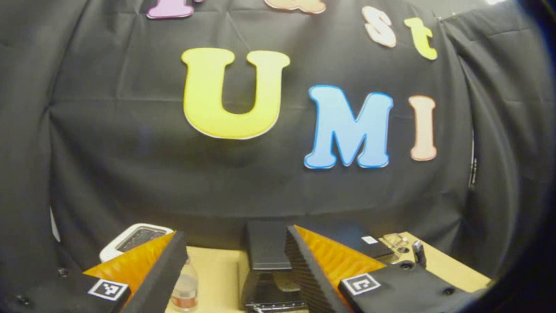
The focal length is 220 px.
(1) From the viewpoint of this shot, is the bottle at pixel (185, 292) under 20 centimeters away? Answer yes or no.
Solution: No.
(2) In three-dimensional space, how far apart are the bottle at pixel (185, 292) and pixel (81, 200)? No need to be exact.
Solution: 58 centimeters.
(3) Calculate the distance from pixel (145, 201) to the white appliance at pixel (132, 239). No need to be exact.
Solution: 25 centimeters.
